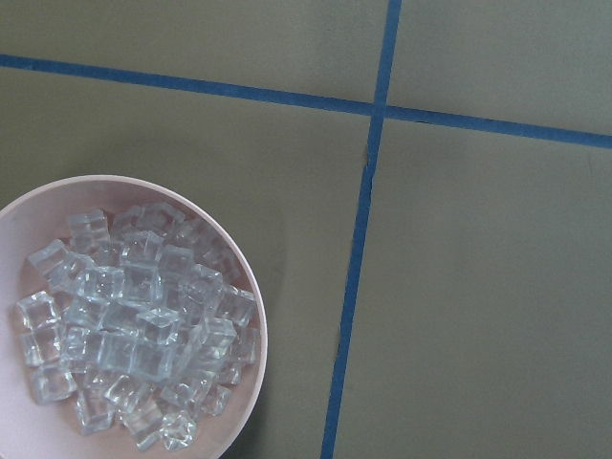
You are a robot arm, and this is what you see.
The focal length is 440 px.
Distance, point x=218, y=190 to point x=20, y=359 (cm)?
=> 18.9 cm
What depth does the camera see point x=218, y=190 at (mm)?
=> 362 mm
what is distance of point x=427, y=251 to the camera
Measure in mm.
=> 358 mm
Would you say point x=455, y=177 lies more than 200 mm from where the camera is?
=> Yep
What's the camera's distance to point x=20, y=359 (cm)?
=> 31.9 cm
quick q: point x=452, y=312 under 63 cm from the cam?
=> Yep
